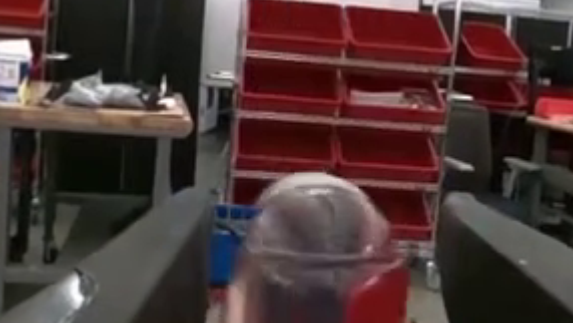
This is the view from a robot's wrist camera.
> is the spot at pixel (363, 43) further away than 670cm from cam
Yes or no?
no
> For this image, determine the depth of the spot at pixel (23, 127).
approx. 220cm
> How far from the camera would you say the spot at pixel (525, 143) is?
approx. 422cm
> Is the spot at pixel (469, 71) farther from the camera than the spot at pixel (303, 45), or is it the other way around?
the spot at pixel (469, 71)
> What is the direct line distance between the spot at pixel (469, 71) and the spot at pixel (359, 55)?
approx. 118cm
> How far into the scene is the spot at pixel (359, 55), counting from the camera?
approx. 343cm
> Is it more than 900cm from the camera to the spot at pixel (557, 157)? Yes or no?
no
> Based on this photo, what's the distance between the spot at pixel (23, 127) and the spot at pixel (363, 43)?
approx. 191cm
